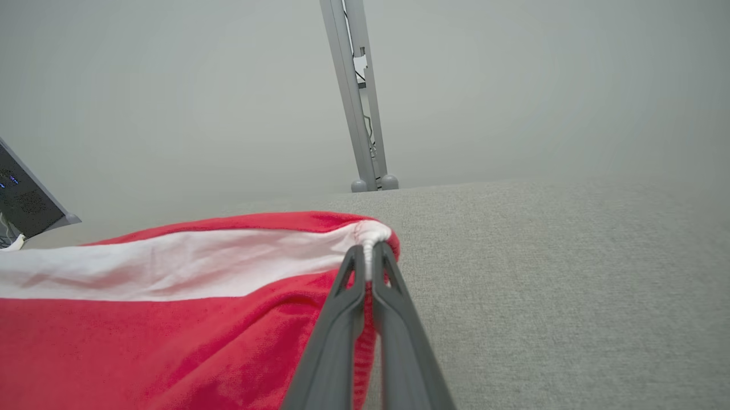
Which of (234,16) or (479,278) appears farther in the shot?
(234,16)

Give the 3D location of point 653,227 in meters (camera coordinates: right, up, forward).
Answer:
(0.252, -0.002, 0.235)

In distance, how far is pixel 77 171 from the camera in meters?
0.764

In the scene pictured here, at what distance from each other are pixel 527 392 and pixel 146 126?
85.5 centimetres

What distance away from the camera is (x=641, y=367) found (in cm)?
15.0

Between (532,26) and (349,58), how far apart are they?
1.036ft

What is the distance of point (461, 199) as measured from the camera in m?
0.321

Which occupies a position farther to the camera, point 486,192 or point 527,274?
point 486,192

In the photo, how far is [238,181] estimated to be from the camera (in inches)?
28.23

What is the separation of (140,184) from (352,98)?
64.4 cm

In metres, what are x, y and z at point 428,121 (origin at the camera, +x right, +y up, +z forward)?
(0.130, 0.214, 0.574)

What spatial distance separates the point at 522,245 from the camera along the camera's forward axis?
24.1cm

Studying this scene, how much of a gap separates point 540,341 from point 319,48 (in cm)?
56.3

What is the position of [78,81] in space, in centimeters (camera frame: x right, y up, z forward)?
(-64.9, 32.6, 60.6)

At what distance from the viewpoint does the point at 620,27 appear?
43.4 centimetres

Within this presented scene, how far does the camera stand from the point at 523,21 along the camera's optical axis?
0.453 metres

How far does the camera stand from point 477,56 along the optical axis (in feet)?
1.622

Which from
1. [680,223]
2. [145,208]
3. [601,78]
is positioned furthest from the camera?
[145,208]

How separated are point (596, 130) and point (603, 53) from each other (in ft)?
0.449

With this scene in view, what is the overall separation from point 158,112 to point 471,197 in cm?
70.5

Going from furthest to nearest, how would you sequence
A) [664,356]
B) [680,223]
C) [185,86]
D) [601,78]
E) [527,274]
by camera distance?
[185,86]
[601,78]
[680,223]
[527,274]
[664,356]

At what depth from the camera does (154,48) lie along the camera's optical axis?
549mm

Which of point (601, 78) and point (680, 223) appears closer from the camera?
point (680, 223)
